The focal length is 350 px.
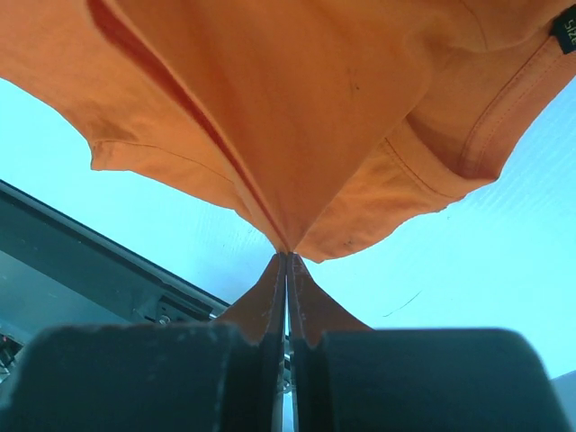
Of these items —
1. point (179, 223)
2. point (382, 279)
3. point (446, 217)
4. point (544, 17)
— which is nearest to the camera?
point (544, 17)

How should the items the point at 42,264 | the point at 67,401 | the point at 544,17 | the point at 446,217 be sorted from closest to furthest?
the point at 67,401 < the point at 544,17 < the point at 446,217 < the point at 42,264

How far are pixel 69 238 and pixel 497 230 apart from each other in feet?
1.46

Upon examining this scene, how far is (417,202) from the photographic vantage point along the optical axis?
0.21 m

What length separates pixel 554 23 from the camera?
149 mm

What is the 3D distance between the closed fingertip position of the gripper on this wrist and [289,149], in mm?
54

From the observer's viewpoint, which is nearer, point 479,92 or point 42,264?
point 479,92

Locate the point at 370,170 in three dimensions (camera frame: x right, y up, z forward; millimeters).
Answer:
(50, 31, 218)

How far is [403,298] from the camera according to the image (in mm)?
290

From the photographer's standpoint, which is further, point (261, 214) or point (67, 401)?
point (261, 214)

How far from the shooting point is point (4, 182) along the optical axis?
405mm

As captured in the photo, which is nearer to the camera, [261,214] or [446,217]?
[261,214]

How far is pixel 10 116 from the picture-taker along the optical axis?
322 millimetres

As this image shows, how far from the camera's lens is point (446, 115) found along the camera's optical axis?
19.1cm

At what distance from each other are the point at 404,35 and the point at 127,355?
0.17m

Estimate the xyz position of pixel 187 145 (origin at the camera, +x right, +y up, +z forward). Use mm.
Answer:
(-75, 56, 258)

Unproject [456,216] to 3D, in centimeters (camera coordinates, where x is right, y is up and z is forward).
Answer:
(10.9, 0.3, 22.7)

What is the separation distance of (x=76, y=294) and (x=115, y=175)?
0.29 meters

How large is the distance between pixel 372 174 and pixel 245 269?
0.566ft

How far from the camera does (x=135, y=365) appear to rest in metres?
0.03

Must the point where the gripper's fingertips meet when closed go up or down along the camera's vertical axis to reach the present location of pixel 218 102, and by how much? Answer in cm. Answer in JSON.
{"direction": "up", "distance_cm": 6.6}

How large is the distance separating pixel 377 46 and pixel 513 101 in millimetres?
74

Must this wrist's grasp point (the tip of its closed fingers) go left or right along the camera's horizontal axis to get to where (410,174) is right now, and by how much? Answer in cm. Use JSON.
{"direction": "right", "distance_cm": 7.3}

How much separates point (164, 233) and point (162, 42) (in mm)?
250

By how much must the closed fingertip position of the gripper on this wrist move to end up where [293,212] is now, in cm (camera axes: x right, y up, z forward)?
(0.3, 2.1, 0.3)

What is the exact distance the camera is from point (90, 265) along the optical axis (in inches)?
17.43

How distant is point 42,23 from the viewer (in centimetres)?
24.5
